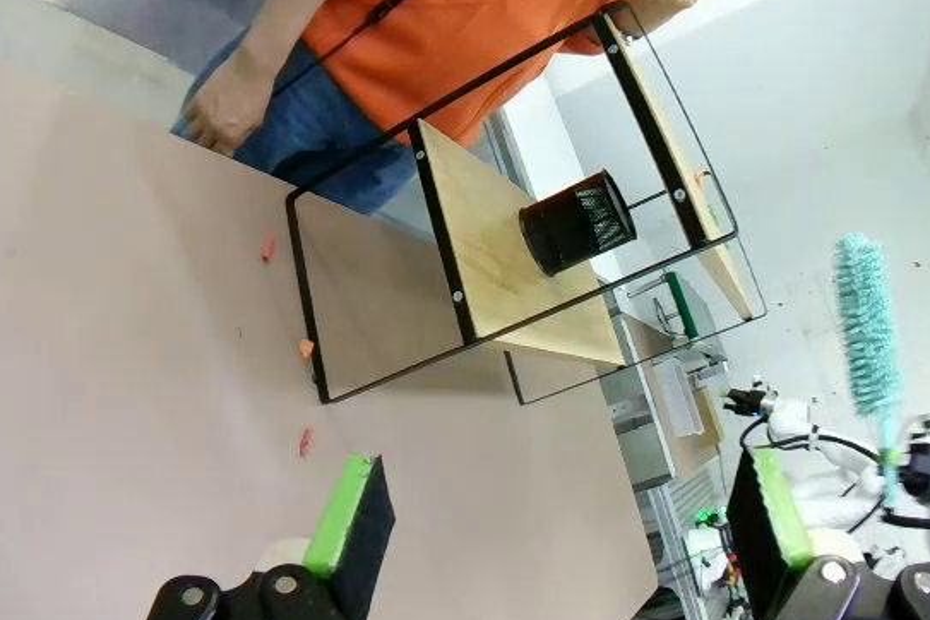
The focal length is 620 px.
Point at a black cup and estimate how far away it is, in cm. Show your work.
Position in the image: (584, 221)
Edge pixels: (561, 192), (591, 256)
Size in pixels = √((591 - 561)² + (256 - 192)²) = 71 px
True size ≈ 7.1 cm
Distance = focal length × true size / size in pixels = 620 × 7.1 / 71 = 62.0 cm
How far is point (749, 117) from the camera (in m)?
2.85
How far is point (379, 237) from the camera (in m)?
0.70
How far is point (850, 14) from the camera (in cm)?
219.7
